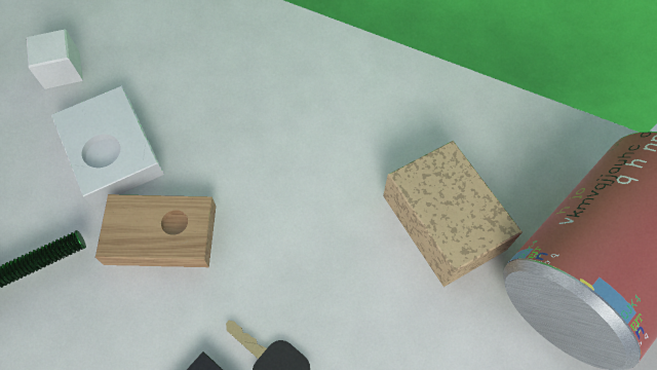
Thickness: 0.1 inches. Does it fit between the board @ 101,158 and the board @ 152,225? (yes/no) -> Yes.
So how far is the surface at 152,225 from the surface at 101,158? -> 2.4 inches.
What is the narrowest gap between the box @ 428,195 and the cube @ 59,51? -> 8.6 inches.
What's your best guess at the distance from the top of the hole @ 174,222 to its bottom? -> 0.2 inches.
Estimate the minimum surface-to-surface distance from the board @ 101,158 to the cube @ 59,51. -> 1.1 inches.
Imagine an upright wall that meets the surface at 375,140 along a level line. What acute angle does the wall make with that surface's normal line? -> 0 degrees.
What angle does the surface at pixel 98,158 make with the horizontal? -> 0 degrees.
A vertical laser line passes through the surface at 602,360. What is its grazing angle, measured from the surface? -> 0 degrees.
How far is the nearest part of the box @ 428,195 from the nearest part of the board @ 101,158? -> 5.4 inches.
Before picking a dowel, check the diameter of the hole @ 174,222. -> 0.6 inches.
